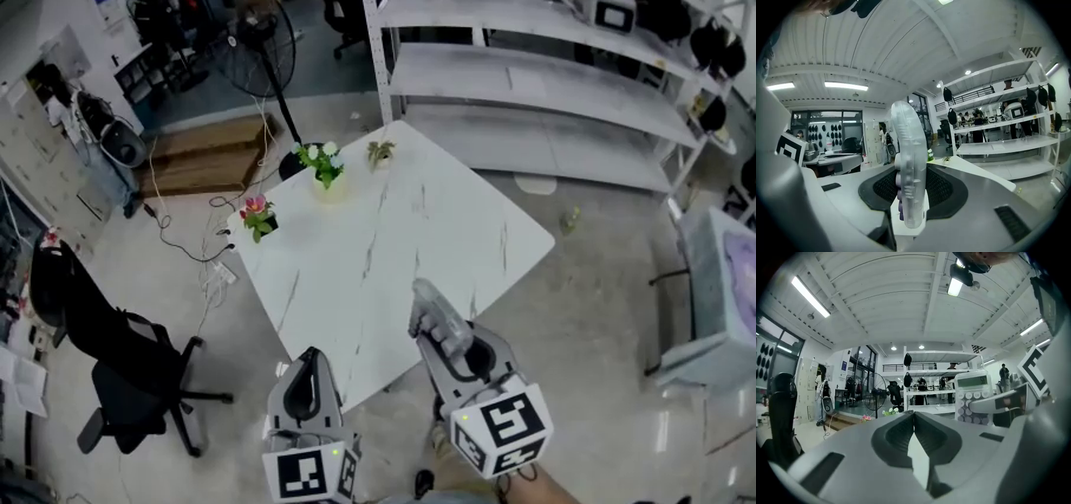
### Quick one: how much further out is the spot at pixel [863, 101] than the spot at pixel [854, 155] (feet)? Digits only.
9.4

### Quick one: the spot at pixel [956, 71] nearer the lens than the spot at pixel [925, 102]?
Yes

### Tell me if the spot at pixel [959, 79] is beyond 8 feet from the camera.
No

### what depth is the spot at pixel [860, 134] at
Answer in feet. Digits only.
9.9

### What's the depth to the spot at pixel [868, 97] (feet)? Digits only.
9.2

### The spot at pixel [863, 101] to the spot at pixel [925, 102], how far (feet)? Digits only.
18.1

